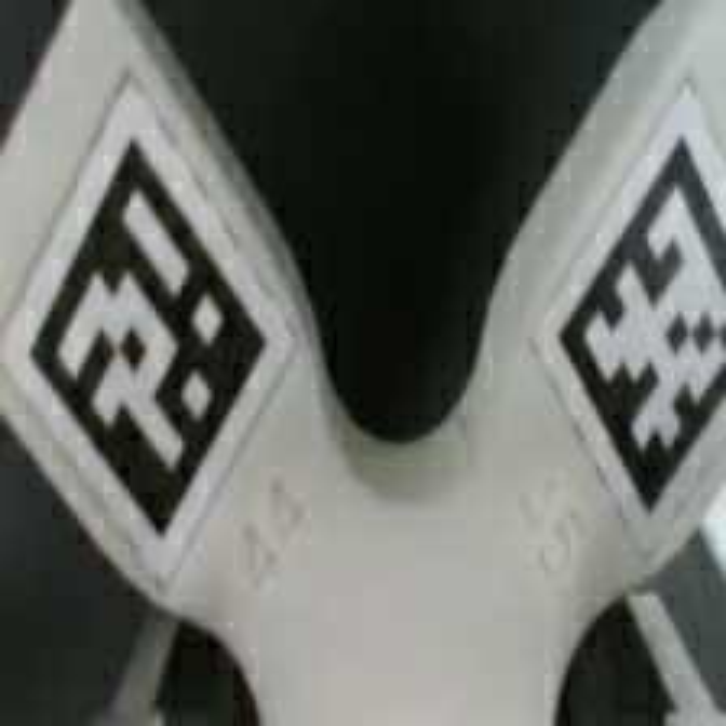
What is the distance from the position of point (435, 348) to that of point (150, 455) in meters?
0.066

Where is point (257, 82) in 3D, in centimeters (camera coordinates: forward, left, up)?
(10.5, 2.3, 3.2)

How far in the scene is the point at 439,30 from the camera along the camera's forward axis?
106 millimetres

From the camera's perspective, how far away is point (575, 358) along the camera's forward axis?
66mm

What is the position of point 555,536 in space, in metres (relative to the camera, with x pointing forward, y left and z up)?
(0.071, -0.026, -0.014)

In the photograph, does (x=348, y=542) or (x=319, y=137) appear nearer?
(x=348, y=542)

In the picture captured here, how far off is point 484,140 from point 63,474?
85 millimetres

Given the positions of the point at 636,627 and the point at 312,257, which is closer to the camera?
the point at 636,627

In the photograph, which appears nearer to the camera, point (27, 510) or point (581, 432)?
point (581, 432)

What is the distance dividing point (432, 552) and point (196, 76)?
2.85 inches

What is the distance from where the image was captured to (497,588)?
7.2 cm

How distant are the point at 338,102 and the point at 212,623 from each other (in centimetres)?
6.4

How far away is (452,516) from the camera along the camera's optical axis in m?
0.070

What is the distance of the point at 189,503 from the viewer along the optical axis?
0.223 feet

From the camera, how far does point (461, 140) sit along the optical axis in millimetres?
110

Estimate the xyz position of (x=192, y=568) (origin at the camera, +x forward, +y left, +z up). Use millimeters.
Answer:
(70, 24, -16)

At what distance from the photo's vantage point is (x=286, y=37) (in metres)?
0.104

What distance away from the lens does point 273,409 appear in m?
0.066

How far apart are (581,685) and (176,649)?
0.058 meters

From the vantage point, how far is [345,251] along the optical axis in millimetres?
111
